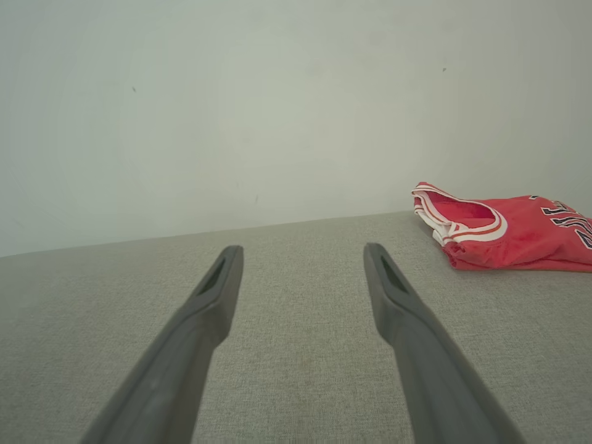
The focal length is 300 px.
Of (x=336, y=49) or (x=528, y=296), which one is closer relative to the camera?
(x=528, y=296)

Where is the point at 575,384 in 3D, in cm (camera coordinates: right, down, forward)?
(18.5, 10.7, 17.4)

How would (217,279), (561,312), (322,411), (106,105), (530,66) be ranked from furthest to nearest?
(106,105) → (530,66) → (561,312) → (322,411) → (217,279)

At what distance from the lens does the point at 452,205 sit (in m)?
0.382

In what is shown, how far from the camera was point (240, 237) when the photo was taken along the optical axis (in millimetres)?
466

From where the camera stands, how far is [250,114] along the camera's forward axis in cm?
60.5

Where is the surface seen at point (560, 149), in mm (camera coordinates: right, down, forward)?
(519, -144, 560)

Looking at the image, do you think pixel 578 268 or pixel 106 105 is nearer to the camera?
pixel 578 268

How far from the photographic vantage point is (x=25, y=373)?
261 millimetres

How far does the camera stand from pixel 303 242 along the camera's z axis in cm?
40.6

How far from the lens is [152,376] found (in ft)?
0.200

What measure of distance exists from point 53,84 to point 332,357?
744 mm

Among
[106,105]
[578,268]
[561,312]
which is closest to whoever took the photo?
[561,312]

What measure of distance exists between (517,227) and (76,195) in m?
0.829

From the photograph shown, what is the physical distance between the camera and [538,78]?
52.9 centimetres

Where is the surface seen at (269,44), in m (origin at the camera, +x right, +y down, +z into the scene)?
(-0.047, -0.315, 0.563)

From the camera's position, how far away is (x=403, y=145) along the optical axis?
592 mm

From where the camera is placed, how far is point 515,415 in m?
0.166

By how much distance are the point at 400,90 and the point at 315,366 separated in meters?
0.523

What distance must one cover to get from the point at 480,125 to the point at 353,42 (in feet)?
0.931

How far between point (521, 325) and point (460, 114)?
0.463 m

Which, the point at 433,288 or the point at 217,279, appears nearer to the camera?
the point at 217,279

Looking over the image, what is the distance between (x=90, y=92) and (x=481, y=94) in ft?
2.450
